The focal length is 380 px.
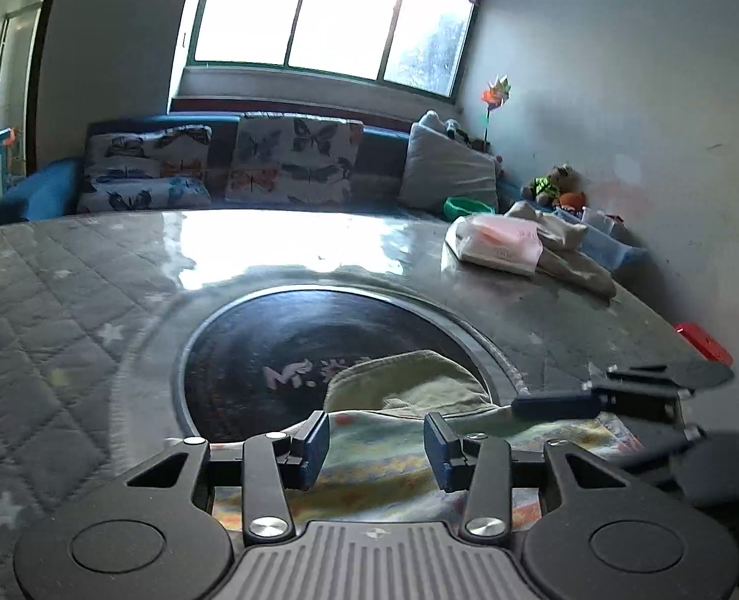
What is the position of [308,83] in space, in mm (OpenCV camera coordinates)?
(-415, -1463, 2190)

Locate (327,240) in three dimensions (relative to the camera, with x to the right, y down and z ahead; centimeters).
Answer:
(-5.4, -7.6, 46.8)

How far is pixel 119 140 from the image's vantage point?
50.70 inches

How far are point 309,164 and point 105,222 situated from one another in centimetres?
138.6

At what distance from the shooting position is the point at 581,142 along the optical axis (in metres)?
1.732

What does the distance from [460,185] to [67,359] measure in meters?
2.008

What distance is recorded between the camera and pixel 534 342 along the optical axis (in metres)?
0.353

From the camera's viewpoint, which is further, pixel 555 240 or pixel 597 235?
pixel 597 235

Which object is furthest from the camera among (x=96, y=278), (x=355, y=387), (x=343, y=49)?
(x=343, y=49)

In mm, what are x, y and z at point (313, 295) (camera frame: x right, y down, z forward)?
(-52, -4, 349)

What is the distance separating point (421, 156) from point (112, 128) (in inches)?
62.77

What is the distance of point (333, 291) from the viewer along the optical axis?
364 millimetres

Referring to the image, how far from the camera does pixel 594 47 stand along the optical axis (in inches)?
58.70

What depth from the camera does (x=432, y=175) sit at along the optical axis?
1911 millimetres

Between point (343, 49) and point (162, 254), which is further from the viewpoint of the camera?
point (343, 49)

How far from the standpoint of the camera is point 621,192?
153.9 cm

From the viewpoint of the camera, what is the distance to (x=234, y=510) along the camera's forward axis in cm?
14.3

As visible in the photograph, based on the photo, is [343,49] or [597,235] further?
[343,49]

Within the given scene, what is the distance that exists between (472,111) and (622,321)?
2.598 metres

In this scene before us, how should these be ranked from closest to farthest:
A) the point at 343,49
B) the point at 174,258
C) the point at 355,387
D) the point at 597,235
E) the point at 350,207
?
the point at 355,387, the point at 174,258, the point at 597,235, the point at 350,207, the point at 343,49

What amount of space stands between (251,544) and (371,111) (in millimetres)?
2758

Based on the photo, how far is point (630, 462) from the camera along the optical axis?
0.110m

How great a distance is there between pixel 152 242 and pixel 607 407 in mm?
457
